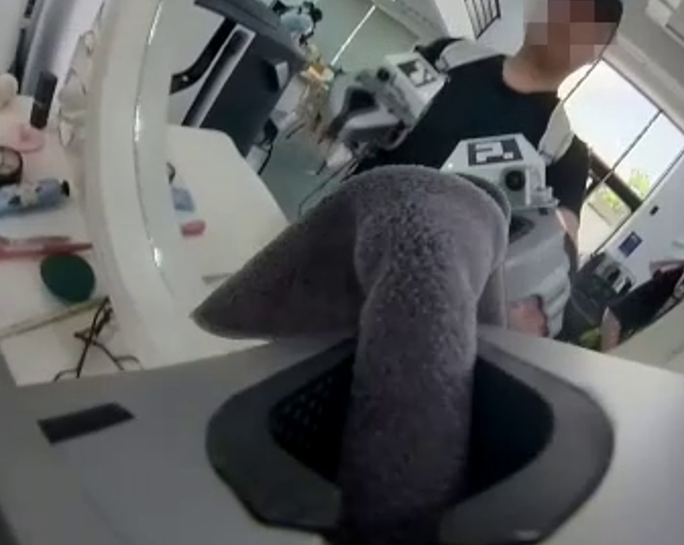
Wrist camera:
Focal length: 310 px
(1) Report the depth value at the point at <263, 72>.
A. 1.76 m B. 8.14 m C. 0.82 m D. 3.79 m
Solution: C. 0.82 m
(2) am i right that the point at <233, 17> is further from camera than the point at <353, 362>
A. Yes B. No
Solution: A. Yes
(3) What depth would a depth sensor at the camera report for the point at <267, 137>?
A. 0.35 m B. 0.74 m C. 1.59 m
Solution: C. 1.59 m
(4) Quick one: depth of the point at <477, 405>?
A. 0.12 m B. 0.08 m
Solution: B. 0.08 m
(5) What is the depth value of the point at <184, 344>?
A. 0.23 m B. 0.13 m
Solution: A. 0.23 m
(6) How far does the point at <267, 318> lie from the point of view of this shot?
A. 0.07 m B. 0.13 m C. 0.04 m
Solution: B. 0.13 m
